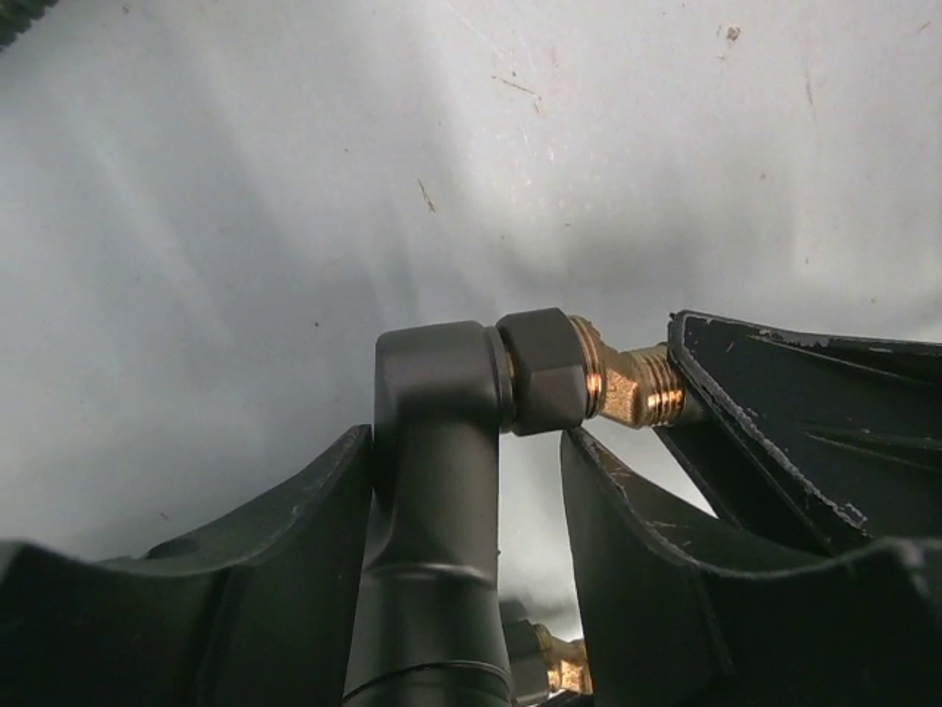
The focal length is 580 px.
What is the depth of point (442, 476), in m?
0.126
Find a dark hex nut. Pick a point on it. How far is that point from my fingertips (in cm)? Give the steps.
Where the fingertips would meet: pixel (468, 426), depth ≈ 14.9 cm
Dark hex nut: pixel (540, 339), depth ≈ 12.9 cm
Forward = object depth - fingertip depth = 12.9 - 14.9 = -2.0 cm
Right of the fingertips ≈ 1.6 cm
Down from the fingertips ≈ -2.2 cm
Distance = √(forward² + right² + down²) = √((-2.0)² + 1.6² + (-2.2)²) = 3.4 cm
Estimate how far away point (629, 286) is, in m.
0.195
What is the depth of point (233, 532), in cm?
8.0
